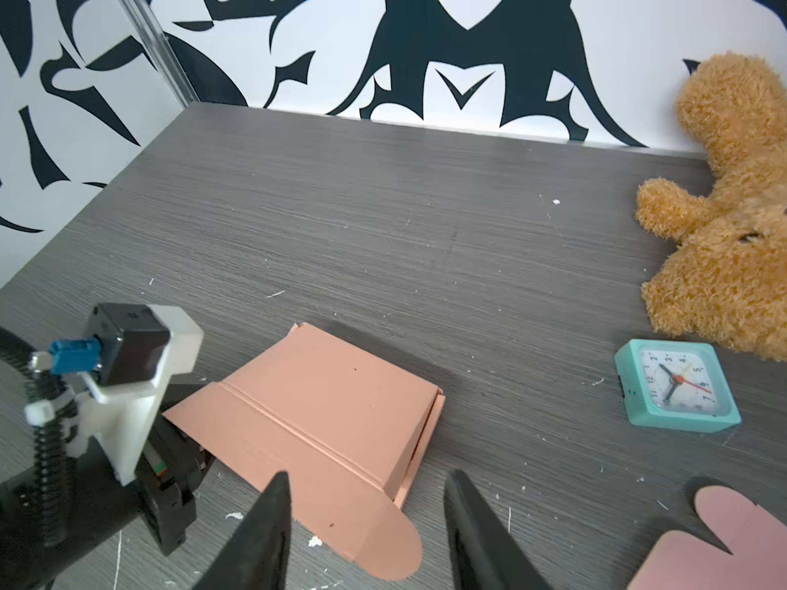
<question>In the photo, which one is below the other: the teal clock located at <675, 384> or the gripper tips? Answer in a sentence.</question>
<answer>The gripper tips appear below the teal clock located at <675, 384> in the photo.</answer>
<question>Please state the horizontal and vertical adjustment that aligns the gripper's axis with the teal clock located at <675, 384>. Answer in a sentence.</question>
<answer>To center the teal clock located at <675, 384> on the tool axis, the gripper moves 23.8 centimetres to the right and 8.3 centimetres down.</answer>
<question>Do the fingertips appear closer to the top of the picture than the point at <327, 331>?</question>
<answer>No.</answer>
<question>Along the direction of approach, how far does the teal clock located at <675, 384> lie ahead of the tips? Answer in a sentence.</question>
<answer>The gripper's remaining advance to be level with the teal clock located at <675, 384> is 13.5 centimetres.</answer>
